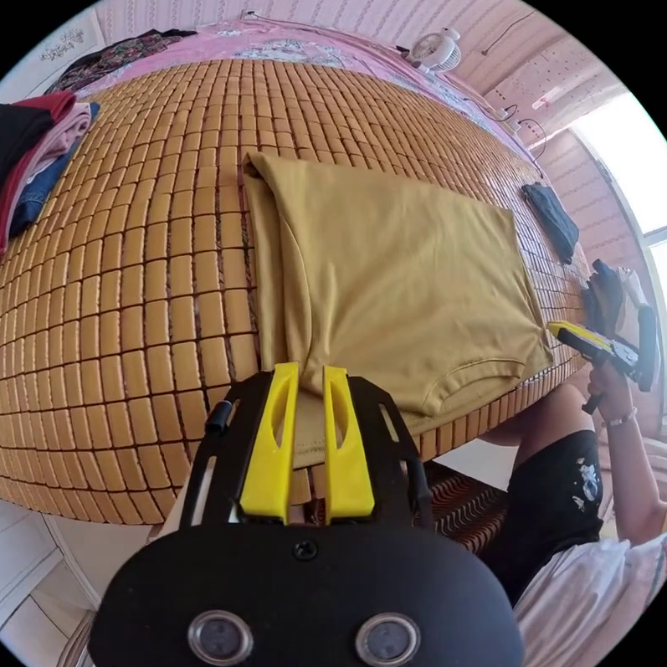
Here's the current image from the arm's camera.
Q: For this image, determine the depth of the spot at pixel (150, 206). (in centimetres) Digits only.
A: 17.0
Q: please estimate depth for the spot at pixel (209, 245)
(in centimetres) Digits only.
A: 18.1
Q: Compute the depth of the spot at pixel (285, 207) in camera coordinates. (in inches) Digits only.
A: 8.1
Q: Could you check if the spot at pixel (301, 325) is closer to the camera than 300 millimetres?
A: Yes
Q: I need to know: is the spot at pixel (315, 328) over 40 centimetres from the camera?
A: No
